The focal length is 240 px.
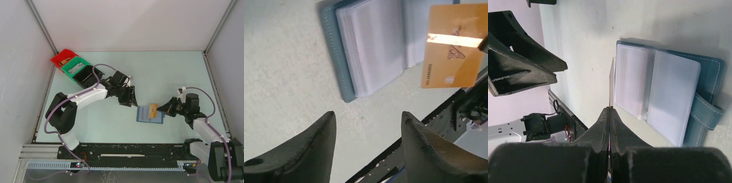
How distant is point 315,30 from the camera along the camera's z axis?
198 mm

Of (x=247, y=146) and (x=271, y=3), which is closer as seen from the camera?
(x=271, y=3)

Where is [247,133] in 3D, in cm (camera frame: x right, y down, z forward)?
(-10.2, 3.6, 20.5)

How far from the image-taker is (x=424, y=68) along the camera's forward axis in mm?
220

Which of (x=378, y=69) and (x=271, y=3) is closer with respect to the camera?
(x=271, y=3)

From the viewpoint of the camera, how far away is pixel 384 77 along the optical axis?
0.25m

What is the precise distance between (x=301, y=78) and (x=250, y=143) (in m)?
0.07

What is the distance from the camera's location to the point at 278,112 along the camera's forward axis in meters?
0.21

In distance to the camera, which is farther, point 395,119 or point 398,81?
point 395,119

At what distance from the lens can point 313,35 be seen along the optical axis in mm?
199

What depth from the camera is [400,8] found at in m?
0.23

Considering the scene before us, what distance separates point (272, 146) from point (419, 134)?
0.561 feet

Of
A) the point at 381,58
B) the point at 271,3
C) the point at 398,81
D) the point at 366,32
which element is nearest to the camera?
the point at 271,3

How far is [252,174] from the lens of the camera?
4.5cm

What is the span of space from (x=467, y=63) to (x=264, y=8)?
0.18m

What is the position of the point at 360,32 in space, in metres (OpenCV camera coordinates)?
(-0.005, -0.052, 0.206)

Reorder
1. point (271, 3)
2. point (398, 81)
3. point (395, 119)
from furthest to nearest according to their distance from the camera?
point (395, 119) → point (398, 81) → point (271, 3)

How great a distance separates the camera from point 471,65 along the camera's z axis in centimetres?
21.6

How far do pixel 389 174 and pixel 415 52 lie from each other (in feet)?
0.70

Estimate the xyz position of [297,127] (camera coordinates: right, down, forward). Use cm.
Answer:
(-6.8, 3.6, 23.4)

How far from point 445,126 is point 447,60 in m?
0.23

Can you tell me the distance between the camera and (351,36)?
0.20 metres

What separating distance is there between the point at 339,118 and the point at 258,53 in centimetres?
11.3
